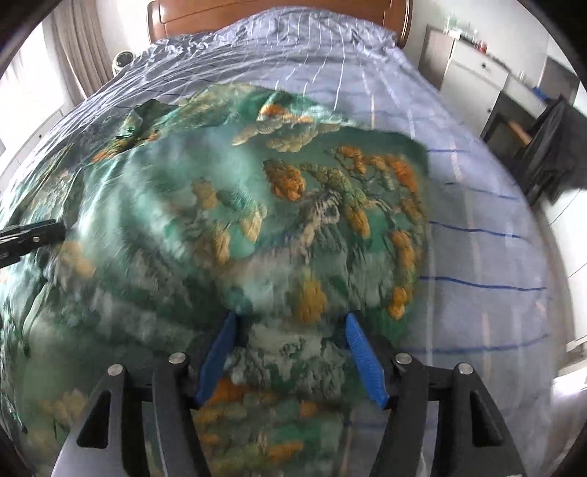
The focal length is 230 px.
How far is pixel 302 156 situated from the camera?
5.06 inches

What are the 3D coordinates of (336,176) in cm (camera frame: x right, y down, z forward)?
(2.7, -4.5, 12.5)

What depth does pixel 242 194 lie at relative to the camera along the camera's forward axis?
4.74 inches

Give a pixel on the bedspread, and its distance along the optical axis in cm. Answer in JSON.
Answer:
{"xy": [477, 257], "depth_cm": 13.3}

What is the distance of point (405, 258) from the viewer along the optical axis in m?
0.12

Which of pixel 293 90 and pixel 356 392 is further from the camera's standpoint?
pixel 293 90

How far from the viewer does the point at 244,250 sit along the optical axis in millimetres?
110

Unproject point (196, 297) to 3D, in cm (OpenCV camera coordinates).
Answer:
(-4.7, 2.2, 10.6)

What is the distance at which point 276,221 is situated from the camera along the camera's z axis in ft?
0.37

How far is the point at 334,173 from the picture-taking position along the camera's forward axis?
0.12m

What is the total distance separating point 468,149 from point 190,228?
308 mm

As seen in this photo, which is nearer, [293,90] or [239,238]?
[239,238]

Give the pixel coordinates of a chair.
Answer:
[550,154]

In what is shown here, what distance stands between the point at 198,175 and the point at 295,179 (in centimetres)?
6.3

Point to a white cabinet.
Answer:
[469,87]

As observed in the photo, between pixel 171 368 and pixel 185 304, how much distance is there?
4.5 centimetres

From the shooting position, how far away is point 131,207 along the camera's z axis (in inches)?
4.80

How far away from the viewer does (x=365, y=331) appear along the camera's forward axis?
9.1 cm

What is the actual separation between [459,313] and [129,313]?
20.7 cm
